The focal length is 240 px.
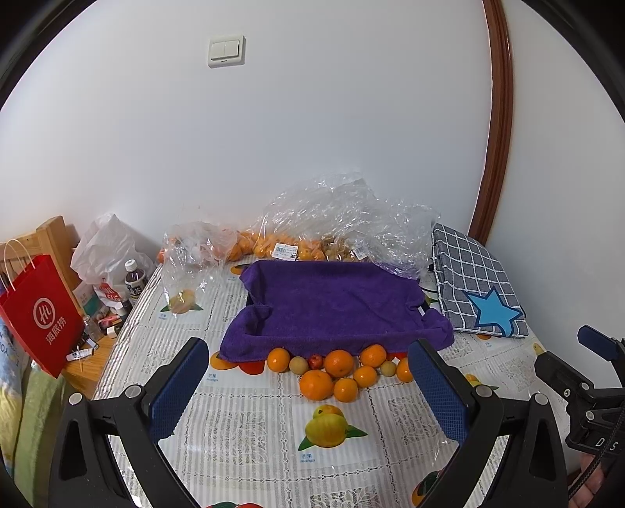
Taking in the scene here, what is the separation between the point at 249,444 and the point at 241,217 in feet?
1.76

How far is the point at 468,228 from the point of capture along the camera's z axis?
706 mm

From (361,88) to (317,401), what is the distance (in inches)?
25.89

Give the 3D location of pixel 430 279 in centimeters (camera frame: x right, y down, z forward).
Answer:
(29.6, 2.2, 53.4)

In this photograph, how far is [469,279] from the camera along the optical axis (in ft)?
1.60

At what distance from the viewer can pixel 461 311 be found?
0.41 metres

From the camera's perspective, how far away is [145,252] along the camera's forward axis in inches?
25.03

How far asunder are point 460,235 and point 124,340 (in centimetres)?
82.3

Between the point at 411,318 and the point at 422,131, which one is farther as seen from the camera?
the point at 422,131

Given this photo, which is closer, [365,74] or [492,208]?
[365,74]

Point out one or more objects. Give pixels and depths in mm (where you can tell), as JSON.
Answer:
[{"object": "red paper bag", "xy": [36, 312]}, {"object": "purple towel", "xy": [332, 305], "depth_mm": 446}]

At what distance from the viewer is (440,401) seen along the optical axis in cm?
7.3

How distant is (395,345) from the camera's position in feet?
1.17

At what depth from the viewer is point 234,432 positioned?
237 mm

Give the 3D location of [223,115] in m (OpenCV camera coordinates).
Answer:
(-0.205, -0.374, 0.466)

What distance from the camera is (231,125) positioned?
48.3cm

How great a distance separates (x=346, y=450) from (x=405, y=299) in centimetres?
32.2

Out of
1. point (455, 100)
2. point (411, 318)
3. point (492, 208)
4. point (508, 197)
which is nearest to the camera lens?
point (411, 318)
